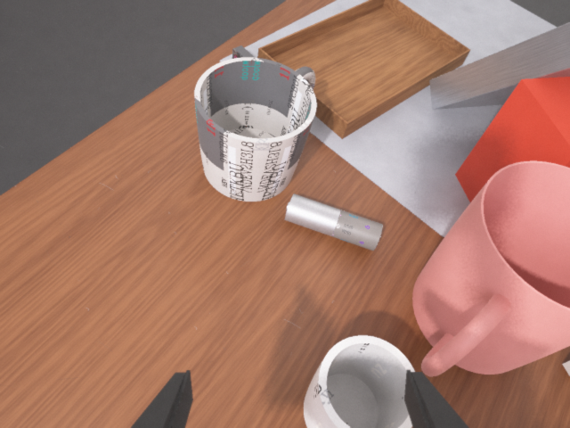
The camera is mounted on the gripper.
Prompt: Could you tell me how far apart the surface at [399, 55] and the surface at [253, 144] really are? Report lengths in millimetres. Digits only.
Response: 264

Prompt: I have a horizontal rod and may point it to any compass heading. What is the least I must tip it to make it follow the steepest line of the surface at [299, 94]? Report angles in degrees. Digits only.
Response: 88

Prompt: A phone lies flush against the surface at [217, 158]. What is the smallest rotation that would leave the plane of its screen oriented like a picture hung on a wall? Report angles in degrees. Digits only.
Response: 4

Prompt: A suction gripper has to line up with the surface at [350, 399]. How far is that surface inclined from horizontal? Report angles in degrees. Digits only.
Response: 0

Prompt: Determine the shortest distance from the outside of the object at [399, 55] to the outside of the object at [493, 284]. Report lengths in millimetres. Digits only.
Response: 131

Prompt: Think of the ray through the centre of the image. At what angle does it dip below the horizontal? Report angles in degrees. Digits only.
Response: 55

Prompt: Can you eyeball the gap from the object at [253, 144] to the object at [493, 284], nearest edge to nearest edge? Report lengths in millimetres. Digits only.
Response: 113

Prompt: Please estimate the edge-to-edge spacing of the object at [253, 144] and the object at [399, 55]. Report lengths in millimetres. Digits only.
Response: 17

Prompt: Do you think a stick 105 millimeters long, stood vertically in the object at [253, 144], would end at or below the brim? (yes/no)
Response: no

